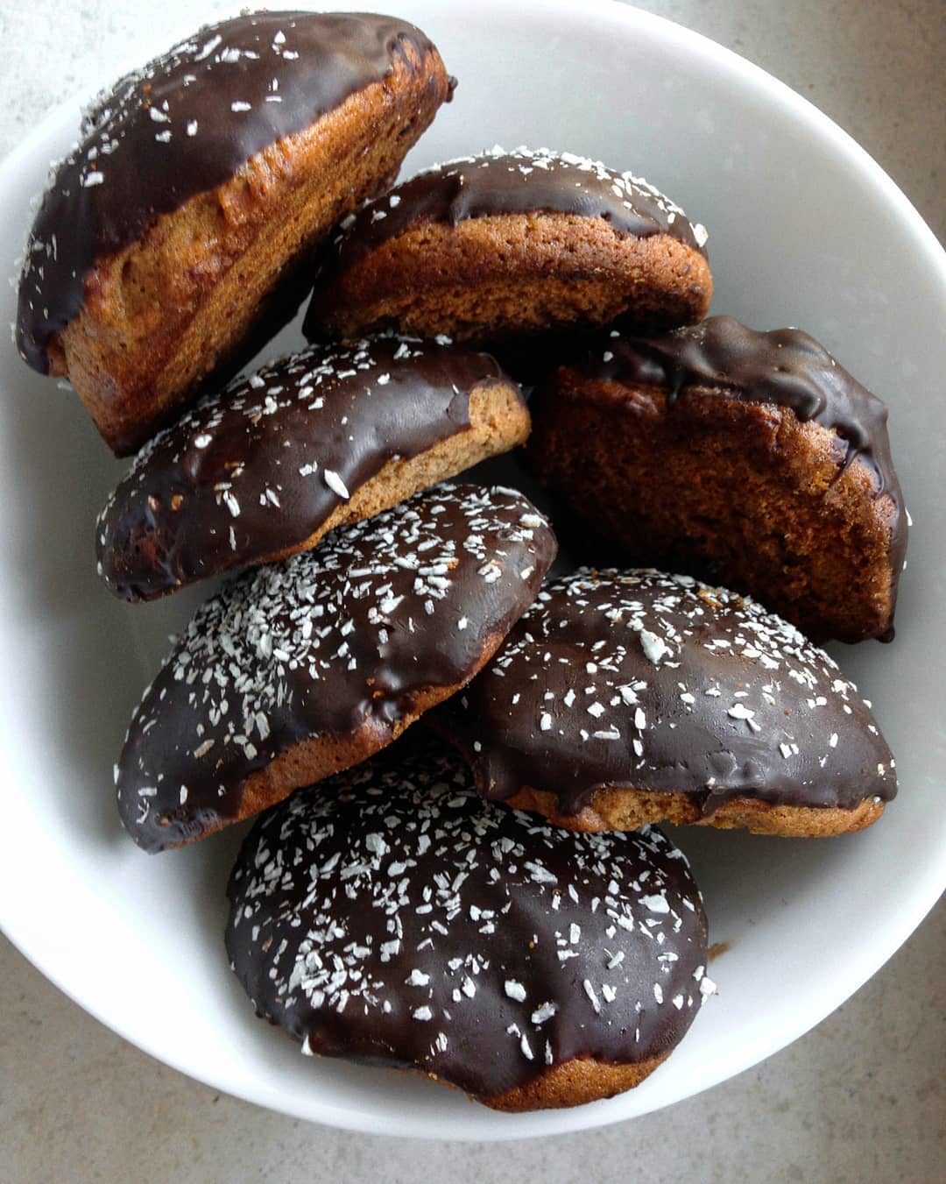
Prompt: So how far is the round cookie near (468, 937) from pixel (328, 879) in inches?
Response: The distance is about 1.0 in.

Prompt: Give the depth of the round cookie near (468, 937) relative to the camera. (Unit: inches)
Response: The camera is 9.8 in from the round cookie near (468, 937).

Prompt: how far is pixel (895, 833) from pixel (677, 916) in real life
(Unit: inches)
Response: Just about 1.5 in.

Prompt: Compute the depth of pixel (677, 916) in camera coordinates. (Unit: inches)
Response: The depth is 10.2 in.

